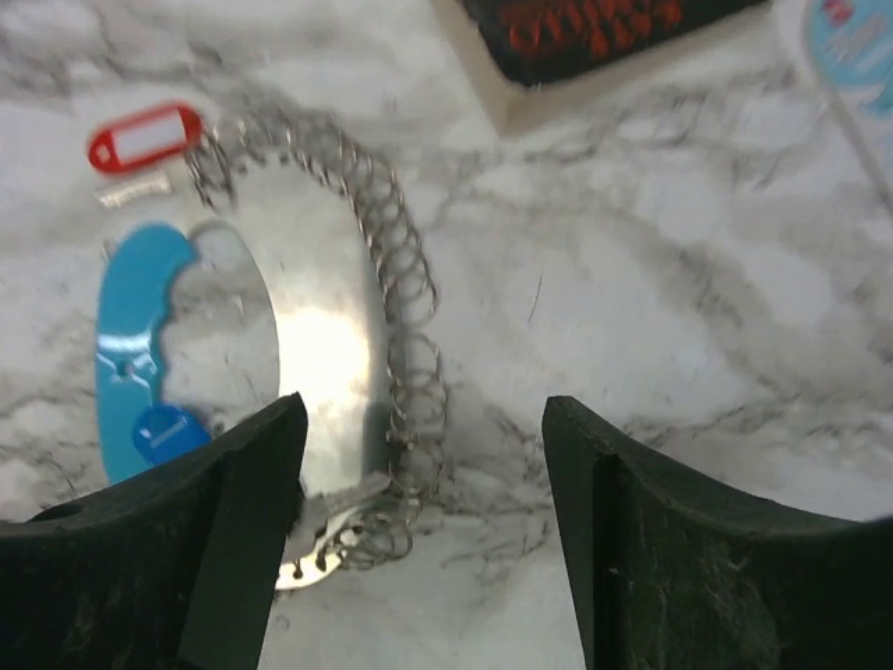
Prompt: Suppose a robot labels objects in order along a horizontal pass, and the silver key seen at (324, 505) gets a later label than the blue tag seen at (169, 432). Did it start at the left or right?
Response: left

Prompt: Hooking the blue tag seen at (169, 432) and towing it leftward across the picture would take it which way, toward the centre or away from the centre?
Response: away from the centre

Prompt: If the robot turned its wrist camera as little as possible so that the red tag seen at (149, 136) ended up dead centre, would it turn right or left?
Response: left

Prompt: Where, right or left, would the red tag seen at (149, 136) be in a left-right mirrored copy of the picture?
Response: right

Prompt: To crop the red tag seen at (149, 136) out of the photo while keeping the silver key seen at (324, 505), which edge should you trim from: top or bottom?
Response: top

